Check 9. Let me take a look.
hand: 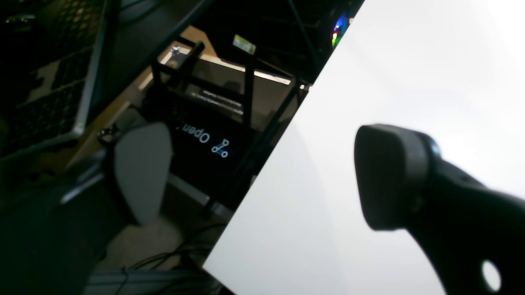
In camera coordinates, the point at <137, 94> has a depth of 0.993 m.
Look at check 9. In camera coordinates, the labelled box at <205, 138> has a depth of 0.882 m.
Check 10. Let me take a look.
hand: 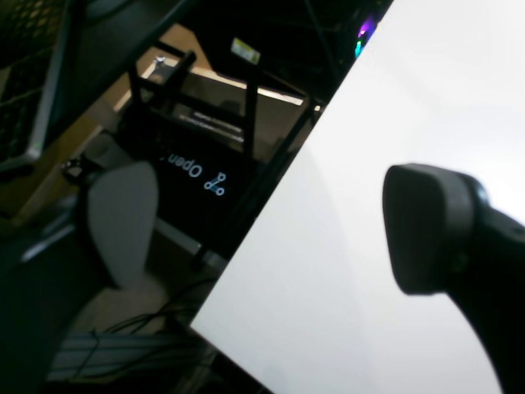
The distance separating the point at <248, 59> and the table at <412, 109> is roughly 0.302 m.
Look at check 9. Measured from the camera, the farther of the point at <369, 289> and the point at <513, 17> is the point at <513, 17>.
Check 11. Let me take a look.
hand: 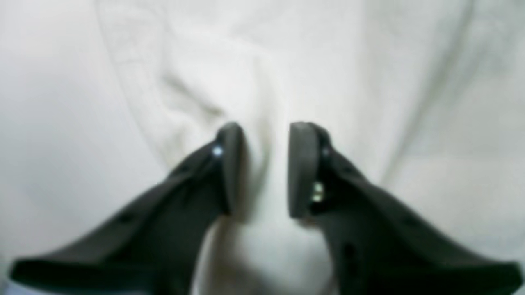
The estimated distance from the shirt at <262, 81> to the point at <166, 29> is 0.076 m.
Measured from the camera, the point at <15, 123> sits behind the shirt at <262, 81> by 0.046 m.
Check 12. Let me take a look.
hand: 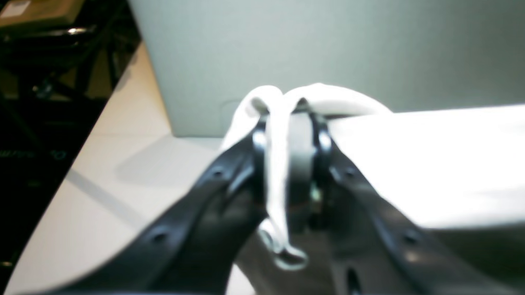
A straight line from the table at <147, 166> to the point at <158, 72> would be 0.176 m long.
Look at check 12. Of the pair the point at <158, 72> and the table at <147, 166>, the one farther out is the table at <147, 166>.
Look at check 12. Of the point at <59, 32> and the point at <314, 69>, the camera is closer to the point at <314, 69>.
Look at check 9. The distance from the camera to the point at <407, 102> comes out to 0.287 m.
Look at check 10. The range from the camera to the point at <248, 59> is 0.501 m.
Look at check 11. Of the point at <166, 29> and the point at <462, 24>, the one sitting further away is the point at <166, 29>.
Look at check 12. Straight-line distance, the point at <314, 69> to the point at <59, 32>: 0.539 m.
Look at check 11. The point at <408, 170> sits 0.128 m from the camera.
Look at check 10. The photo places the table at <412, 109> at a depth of 0.294 m.
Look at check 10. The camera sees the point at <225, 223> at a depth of 0.766 m.
